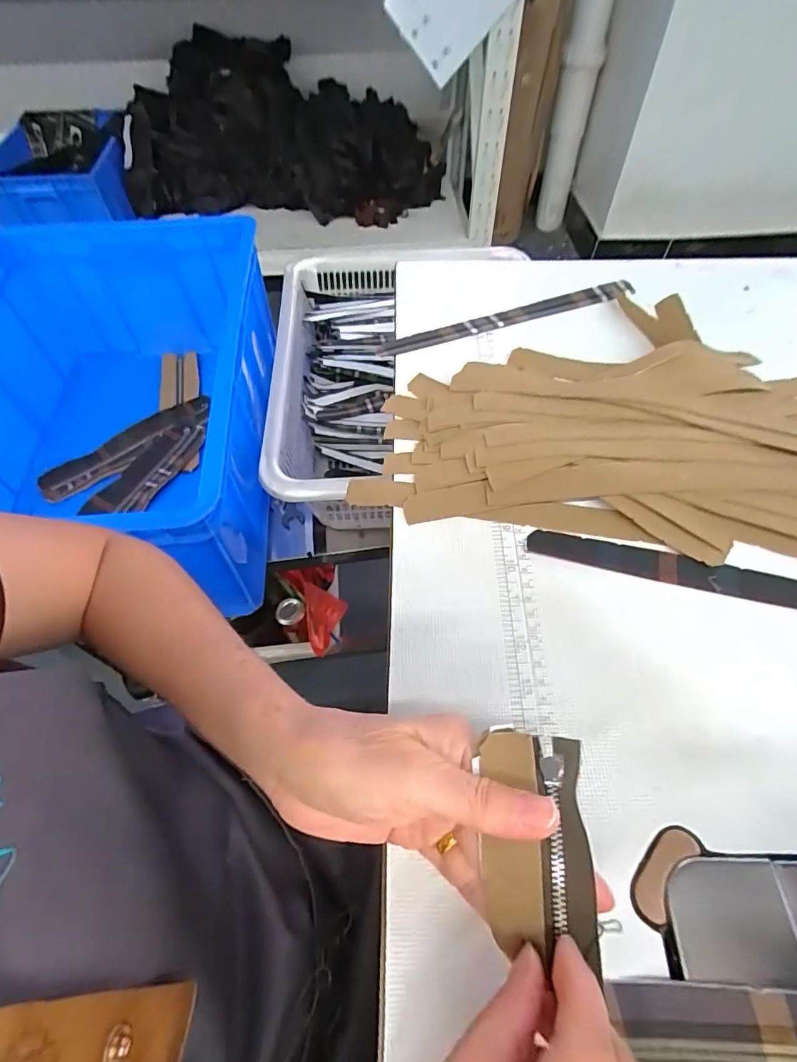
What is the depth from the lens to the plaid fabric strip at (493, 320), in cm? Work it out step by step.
Edges: (381, 350), (630, 286)
Actual span across the line of sight ≈ 23.7 cm
Apparent span = √((630 - 381)² + (350 - 286)²) = 257 px
Focal length ≈ 490 px
Distance from the camera = focal length × actual span / apparent span = 490 × 23.7 / 257 = 45.2 cm
